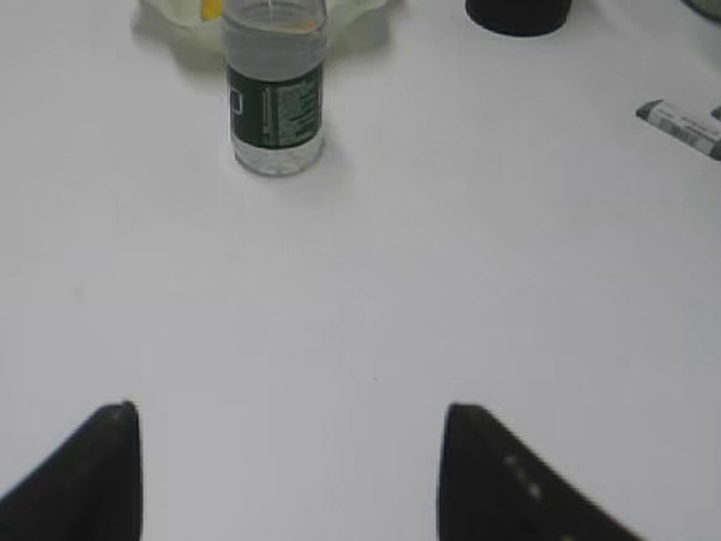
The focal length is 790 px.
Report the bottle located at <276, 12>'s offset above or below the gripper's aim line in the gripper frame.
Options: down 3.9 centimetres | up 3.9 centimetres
up 3.9 centimetres
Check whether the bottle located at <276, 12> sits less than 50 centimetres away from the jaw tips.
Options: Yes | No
Yes
